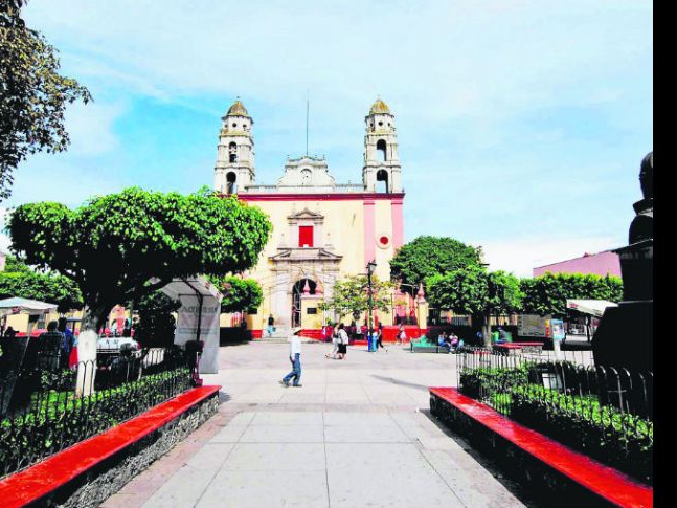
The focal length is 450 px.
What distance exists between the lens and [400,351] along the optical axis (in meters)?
22.0

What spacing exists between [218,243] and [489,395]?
4613 mm

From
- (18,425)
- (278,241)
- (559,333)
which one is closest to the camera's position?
(18,425)

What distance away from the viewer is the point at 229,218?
7.20 m

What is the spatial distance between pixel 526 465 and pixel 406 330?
957 inches

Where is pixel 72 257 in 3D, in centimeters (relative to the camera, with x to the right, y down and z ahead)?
(-442, 5, 729)

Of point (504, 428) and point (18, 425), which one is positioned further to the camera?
point (504, 428)

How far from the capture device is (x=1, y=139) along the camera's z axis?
8.00 meters

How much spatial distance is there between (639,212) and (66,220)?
7949 mm

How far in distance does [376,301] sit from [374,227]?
8389 millimetres

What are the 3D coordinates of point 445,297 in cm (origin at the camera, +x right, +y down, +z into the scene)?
(550, 227, 2370)

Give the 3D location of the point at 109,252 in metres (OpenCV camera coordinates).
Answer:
(-3.75, -0.02, 7.20)

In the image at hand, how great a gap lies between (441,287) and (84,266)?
64.0ft

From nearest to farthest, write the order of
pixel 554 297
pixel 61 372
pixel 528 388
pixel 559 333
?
pixel 528 388 → pixel 61 372 → pixel 559 333 → pixel 554 297

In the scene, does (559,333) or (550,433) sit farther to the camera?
(559,333)

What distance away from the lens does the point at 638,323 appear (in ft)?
17.0

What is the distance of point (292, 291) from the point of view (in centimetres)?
3464

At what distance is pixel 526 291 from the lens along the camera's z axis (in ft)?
98.7

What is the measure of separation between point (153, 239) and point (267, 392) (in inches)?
179

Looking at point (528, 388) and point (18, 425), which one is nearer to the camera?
point (18, 425)

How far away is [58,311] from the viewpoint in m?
30.3

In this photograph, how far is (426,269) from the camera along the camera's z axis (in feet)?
115

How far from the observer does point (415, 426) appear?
671 cm
